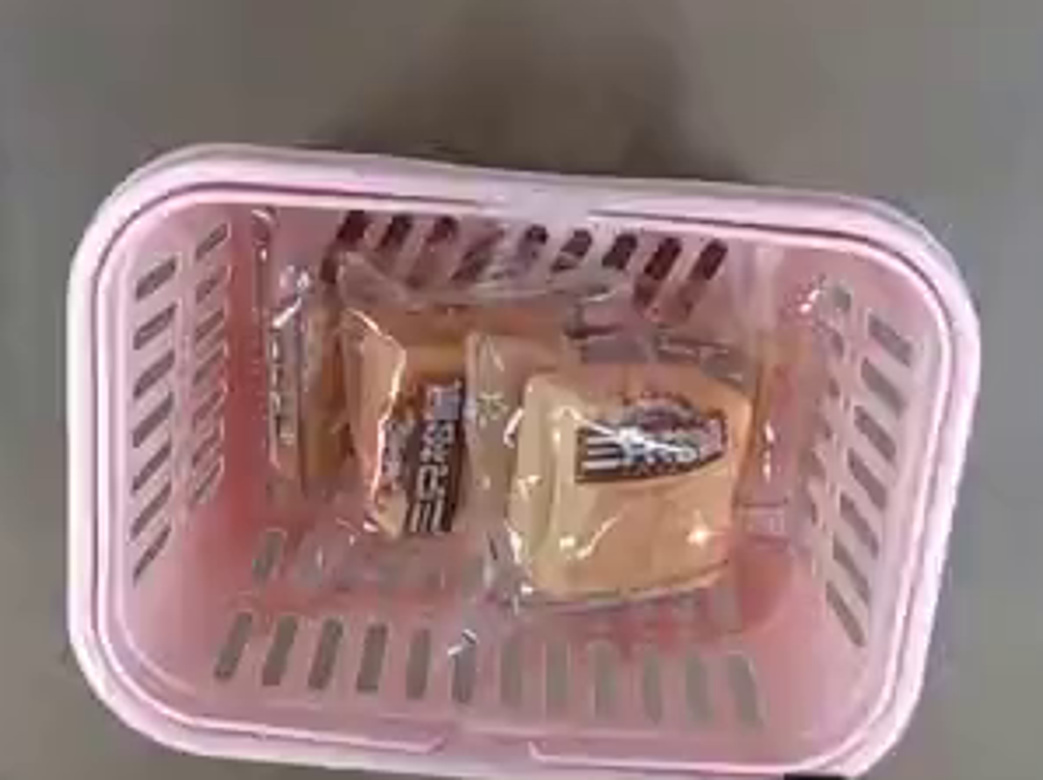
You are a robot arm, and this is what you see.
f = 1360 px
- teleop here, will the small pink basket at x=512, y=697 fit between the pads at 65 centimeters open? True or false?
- True
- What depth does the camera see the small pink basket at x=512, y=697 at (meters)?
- About 0.465 meters from the camera.
